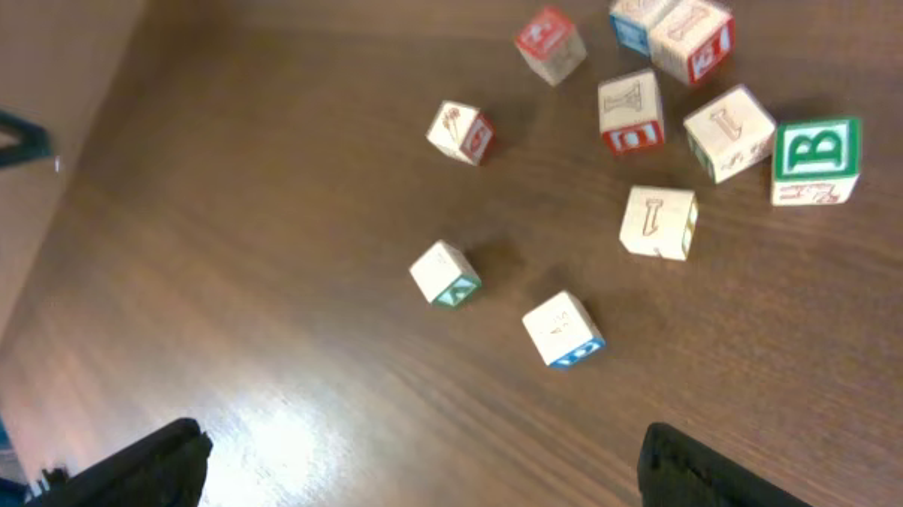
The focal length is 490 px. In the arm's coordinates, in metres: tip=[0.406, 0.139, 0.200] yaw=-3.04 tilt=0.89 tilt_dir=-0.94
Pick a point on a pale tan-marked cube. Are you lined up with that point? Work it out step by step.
Pale tan-marked cube: at (658, 222)
Spot straight below the gripper: (623, 431)
Error right in the image ≈ 0.035 m
Error up in the image ≈ 0.103 m
Image right, in the arm's axes = (cos(yaw), sin(yaw)) = (cos(-3.04), sin(-3.04)) = (-0.995, -0.101)
Image up, in the arm's axes = (-sin(yaw), cos(yaw)) = (0.101, -0.995)
Move = error right · image right + error up · image up = 0.035 · (-0.995, -0.101) + 0.103 · (0.101, -0.995) = (-0.024, -0.106) m
Target = tip + move = (0.406, 0.139) + (-0.024, -0.106) = (0.382, 0.033) m
Distance to move = √((-0.024)² + (-0.106)²) = 0.109 m
Lined up (within 0.02 m)? 0.109 ≥ 0.02, so no
